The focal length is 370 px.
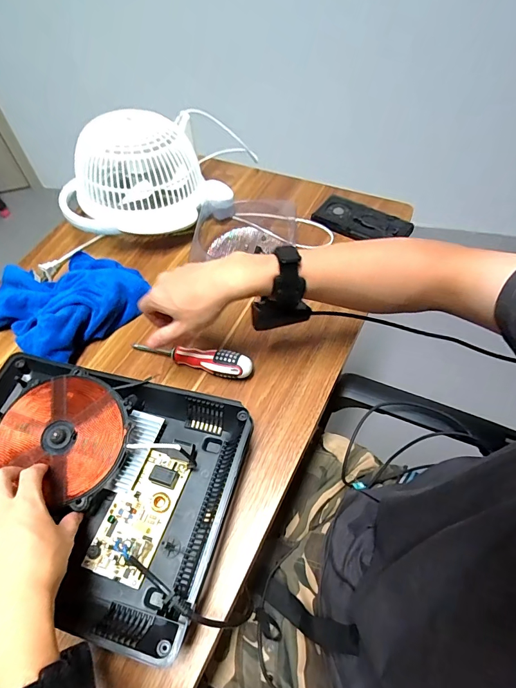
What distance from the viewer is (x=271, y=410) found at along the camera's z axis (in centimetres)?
48.7

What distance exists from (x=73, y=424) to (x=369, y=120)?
820 mm

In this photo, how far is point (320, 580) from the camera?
1.511 ft

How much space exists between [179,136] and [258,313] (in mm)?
415

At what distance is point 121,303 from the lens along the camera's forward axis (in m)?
0.57

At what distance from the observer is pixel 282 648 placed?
17.45 inches

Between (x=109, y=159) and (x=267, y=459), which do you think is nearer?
(x=267, y=459)

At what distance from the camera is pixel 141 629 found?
0.31 meters

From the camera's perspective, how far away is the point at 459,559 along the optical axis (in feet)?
0.90

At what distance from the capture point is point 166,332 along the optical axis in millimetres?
454

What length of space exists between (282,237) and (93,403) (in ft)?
1.43

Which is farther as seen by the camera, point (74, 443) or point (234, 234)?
point (234, 234)

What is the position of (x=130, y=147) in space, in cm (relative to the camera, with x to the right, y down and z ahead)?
(-19.8, -28.8, 64.0)

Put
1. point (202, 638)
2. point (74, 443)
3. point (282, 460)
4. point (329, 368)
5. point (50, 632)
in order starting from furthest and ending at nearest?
point (329, 368) → point (282, 460) → point (74, 443) → point (202, 638) → point (50, 632)

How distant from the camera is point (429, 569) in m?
0.30

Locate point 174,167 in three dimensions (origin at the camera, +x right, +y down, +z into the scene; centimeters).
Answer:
(-14.0, -27.8, 68.2)

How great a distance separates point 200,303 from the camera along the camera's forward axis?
16.60 inches

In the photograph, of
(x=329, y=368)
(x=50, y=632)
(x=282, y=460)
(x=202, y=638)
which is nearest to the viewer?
(x=50, y=632)

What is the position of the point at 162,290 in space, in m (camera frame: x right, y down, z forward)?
(-0.110, -0.055, 0.444)

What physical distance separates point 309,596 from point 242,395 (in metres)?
0.31

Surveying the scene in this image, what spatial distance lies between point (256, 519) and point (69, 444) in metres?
0.23

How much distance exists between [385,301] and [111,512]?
388mm

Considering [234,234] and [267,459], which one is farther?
[234,234]
